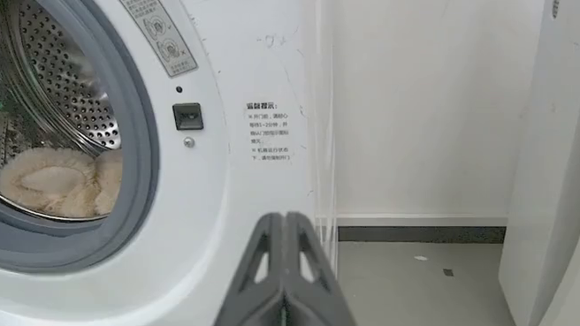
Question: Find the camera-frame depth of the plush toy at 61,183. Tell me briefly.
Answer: Around 55 centimeters.

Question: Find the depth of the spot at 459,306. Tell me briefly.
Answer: Around 77 centimeters.

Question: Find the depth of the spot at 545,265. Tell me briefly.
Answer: Around 59 centimeters.

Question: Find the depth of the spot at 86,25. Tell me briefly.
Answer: Around 33 centimeters.

